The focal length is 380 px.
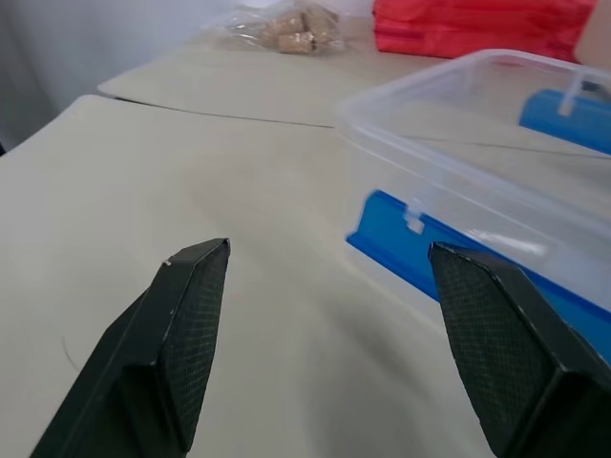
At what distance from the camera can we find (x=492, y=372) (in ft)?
0.231

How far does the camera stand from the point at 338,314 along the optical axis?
0.154 m

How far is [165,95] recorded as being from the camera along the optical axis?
32.8 centimetres

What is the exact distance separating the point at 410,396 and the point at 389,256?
0.051m

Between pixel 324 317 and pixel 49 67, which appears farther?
pixel 49 67

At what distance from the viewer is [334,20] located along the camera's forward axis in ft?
1.465

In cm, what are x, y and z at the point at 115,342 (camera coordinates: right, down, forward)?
(-3.1, 1.8, 6.1)

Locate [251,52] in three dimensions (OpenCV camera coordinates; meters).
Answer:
(-0.061, -0.208, 0.436)

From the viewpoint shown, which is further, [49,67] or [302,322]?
[49,67]

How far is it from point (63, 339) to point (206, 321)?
0.098 m

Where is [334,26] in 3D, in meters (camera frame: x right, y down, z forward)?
(0.036, -0.242, 0.443)

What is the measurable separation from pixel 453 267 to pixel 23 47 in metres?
1.087

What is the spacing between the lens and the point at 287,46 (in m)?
0.423

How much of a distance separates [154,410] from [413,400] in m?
0.093

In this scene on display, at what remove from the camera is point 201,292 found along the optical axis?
7.8 centimetres

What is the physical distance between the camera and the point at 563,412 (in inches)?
2.26

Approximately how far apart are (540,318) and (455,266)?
26 millimetres

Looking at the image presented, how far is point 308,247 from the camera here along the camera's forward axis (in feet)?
0.604

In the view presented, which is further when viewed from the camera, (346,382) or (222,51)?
(222,51)

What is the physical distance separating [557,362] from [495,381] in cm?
1.5

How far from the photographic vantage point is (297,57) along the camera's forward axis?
0.427 m

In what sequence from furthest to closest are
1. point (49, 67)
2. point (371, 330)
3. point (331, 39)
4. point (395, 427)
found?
point (49, 67) > point (331, 39) > point (371, 330) > point (395, 427)

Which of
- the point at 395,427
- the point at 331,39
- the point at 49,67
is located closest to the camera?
the point at 395,427
